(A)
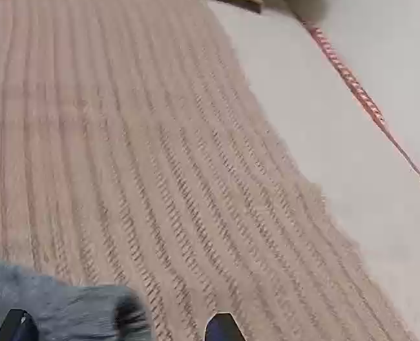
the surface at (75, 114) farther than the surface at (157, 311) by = 0.072m
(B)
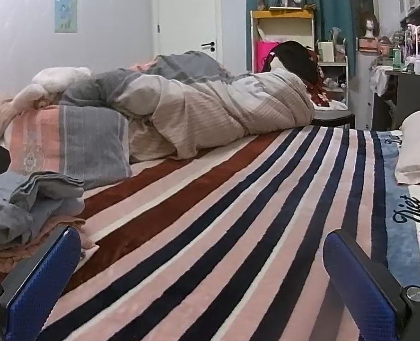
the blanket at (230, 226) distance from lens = 0.560m
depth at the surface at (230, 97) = 1.015m
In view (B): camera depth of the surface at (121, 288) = 0.384m
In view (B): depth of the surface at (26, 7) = 1.864m
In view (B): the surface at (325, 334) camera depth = 0.295m
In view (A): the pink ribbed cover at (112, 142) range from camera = 0.218m
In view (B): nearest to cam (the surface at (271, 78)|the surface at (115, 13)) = the surface at (271, 78)
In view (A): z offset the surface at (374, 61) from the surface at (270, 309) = 0.231m
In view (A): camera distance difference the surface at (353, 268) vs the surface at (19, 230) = 0.045m
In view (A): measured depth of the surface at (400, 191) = 0.286m
